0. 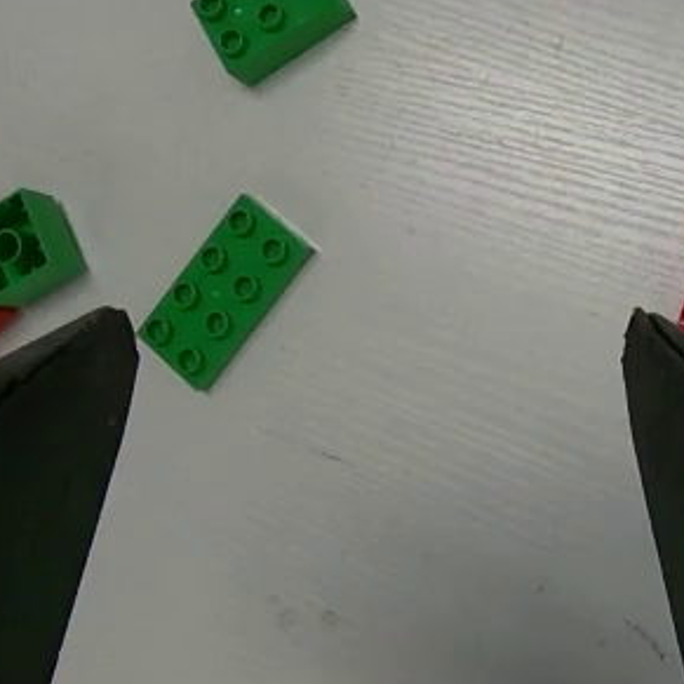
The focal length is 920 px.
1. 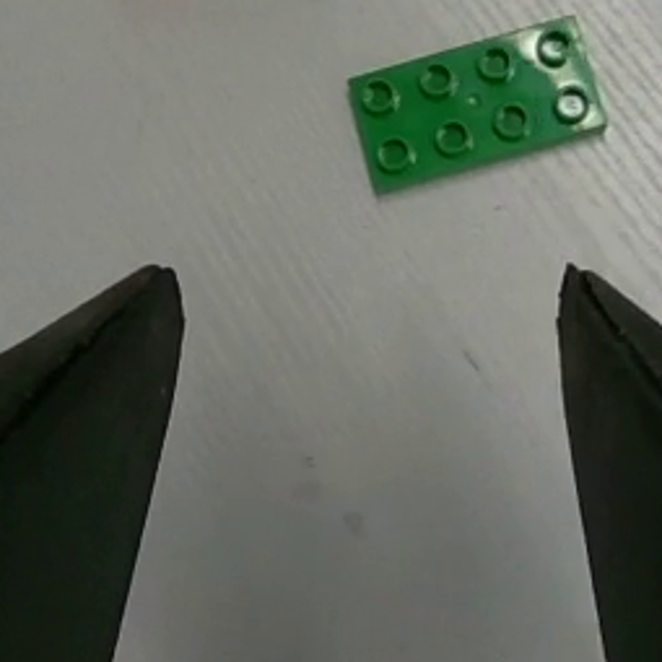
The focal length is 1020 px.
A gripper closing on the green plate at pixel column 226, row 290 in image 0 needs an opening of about 0.034 m.
